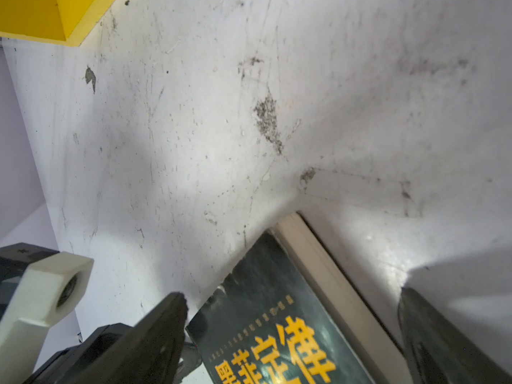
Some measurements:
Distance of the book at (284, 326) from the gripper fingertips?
That's about 1.1 inches.
